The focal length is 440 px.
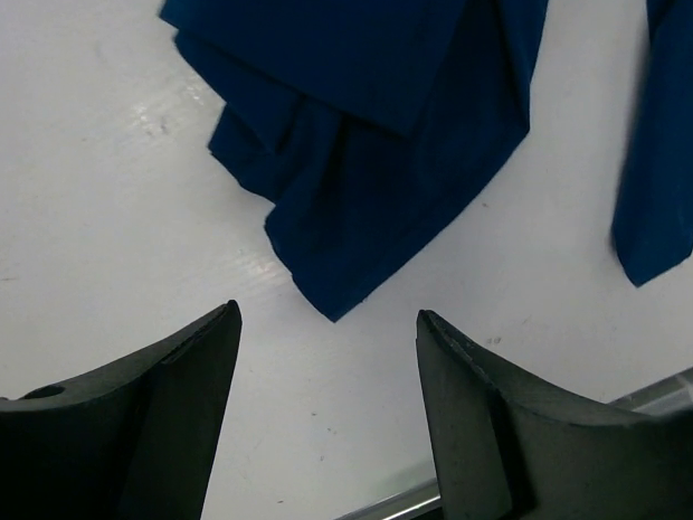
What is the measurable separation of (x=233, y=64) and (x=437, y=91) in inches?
3.66

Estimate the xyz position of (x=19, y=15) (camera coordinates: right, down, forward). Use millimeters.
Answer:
(-141, -105, 187)

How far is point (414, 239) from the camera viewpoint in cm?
23.1

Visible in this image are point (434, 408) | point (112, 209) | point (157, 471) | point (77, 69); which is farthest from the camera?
point (112, 209)

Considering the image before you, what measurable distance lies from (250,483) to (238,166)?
0.211 meters

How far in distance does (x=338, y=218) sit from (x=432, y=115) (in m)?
0.066

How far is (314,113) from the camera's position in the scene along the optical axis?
0.667 ft

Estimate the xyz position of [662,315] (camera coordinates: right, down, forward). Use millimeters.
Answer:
(192, 34, 264)

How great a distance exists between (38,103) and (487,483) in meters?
0.236

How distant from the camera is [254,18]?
186 mm

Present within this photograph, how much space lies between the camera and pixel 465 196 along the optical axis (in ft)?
0.738

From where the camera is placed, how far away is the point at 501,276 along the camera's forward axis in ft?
0.810

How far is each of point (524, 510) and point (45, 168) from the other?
24.1 centimetres

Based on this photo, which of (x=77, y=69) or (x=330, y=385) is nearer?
(x=77, y=69)

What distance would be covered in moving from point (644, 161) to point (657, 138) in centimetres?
1.2

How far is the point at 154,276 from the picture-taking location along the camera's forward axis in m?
0.233

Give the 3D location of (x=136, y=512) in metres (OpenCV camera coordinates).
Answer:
(-0.039, 0.047, 0.079)

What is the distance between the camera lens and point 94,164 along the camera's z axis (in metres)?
0.211

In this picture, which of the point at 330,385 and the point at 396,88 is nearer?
the point at 396,88

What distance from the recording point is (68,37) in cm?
19.1

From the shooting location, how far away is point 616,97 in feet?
0.712

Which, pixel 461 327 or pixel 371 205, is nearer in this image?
pixel 371 205

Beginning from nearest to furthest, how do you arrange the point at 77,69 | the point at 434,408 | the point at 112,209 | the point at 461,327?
1. the point at 434,408
2. the point at 77,69
3. the point at 112,209
4. the point at 461,327
